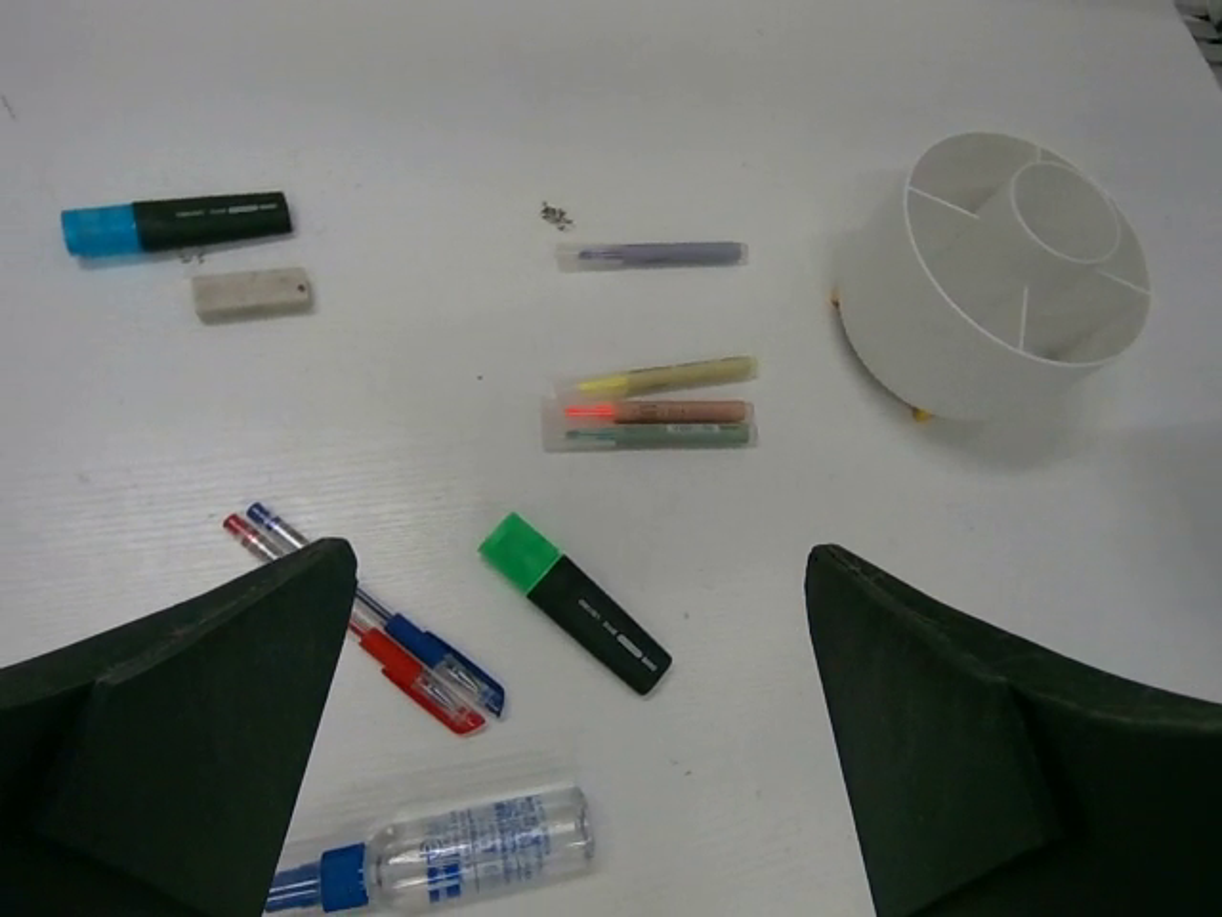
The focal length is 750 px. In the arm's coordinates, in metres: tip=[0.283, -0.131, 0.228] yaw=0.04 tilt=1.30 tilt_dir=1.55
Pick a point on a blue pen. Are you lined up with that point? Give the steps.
Blue pen: pixel (440, 658)
Where the gripper would land if it went straight down: (484, 688)
Gap right in the picture ≈ -0.021 m
Gap up in the picture ≈ 0.013 m
Picture right, in the arm's axes = (cos(yaw), sin(yaw)) = (cos(0.04), sin(0.04)) = (0.999, 0.040)
Picture up, in the arm's axes = (-sin(yaw), cos(yaw)) = (-0.040, 0.999)
Move = gap right * picture right + gap up * picture up = -0.021 * (0.999, 0.040) + 0.013 * (-0.040, 0.999) = (-0.021, 0.012) m
Goal = tip + move = (0.283, -0.131) + (-0.021, 0.012) = (0.262, -0.119) m
Distance to move = sqrt((-0.021)^2 + 0.012^2) = 0.024 m
Lined up (within 0.02 m)? 0.024 >= 0.02, so no
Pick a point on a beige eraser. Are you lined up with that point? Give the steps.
Beige eraser: pixel (249, 295)
Where the gripper would land if it went straight down: (484, 688)
Gap right in the picture ≈ -0.132 m
Gap up in the picture ≈ 0.184 m
Picture right, in the arm's axes = (cos(yaw), sin(yaw)) = (cos(0.04), sin(0.04)) = (0.999, 0.040)
Picture up, in the arm's axes = (-sin(yaw), cos(yaw)) = (-0.040, 0.999)
Move = gap right * picture right + gap up * picture up = -0.132 * (0.999, 0.040) + 0.184 * (-0.040, 0.999) = (-0.139, 0.179) m
Goal = tip + move = (0.283, -0.131) + (-0.139, 0.179) = (0.144, 0.048) m
Distance to move = sqrt((-0.139)^2 + 0.179^2) = 0.227 m
Lined up (within 0.02 m)? 0.227 >= 0.02, so no
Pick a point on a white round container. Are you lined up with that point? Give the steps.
White round container: pixel (995, 281)
Where the gripper would land if it went straight down: (484, 688)
Gap right in the picture ≈ 0.237 m
Gap up in the picture ≈ 0.198 m
Picture right, in the arm's axes = (cos(yaw), sin(yaw)) = (cos(0.04), sin(0.04)) = (0.999, 0.040)
Picture up, in the arm's axes = (-sin(yaw), cos(yaw)) = (-0.040, 0.999)
Move = gap right * picture right + gap up * picture up = 0.237 * (0.999, 0.040) + 0.198 * (-0.040, 0.999) = (0.229, 0.207) m
Goal = tip + move = (0.283, -0.131) + (0.229, 0.207) = (0.512, 0.076) m
Distance to move = sqrt(0.229^2 + 0.207^2) = 0.309 m
Lined up (within 0.02 m)? 0.309 >= 0.02, so no
